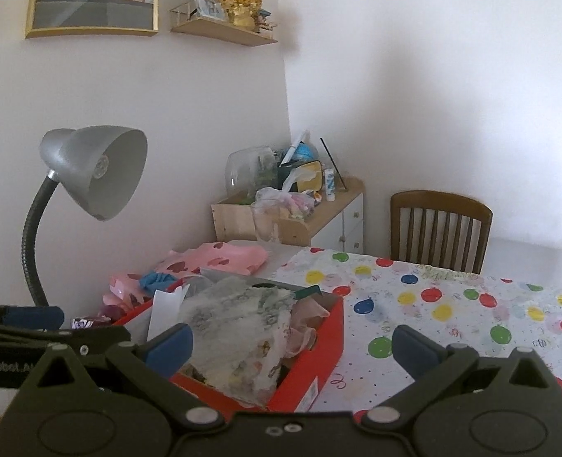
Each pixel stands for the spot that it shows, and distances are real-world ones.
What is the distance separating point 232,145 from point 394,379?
91.7 cm

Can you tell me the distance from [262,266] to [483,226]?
0.879 m

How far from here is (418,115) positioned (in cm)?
111.0

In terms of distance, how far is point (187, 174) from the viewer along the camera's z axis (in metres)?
0.891

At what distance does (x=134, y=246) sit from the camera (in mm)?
747

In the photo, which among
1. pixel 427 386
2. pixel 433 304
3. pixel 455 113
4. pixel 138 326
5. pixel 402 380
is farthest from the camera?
pixel 455 113

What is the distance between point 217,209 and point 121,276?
404 millimetres

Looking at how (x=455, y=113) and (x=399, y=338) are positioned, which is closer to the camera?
(x=399, y=338)

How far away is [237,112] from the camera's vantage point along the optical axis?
1.063m

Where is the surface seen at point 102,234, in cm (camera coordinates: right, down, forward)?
(-43.4, 0.6, 65.7)

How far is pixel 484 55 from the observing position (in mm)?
873

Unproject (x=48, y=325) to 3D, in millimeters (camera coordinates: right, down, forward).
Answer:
(-191, 73, 187)

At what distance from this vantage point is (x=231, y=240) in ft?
3.065

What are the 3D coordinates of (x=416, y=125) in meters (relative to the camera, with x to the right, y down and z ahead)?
(0.550, -0.437, 1.129)

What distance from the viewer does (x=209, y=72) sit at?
910 millimetres

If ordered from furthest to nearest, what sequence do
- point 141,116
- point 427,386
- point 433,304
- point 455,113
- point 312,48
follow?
point 312,48 > point 455,113 > point 141,116 > point 433,304 > point 427,386

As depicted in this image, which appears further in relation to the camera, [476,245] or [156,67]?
[476,245]

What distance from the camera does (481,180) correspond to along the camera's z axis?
1.061m

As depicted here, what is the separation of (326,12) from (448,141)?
2.537 ft

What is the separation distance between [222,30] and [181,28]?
147 mm

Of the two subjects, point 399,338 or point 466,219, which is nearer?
point 399,338

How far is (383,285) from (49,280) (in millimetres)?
733

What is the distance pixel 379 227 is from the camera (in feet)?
4.465
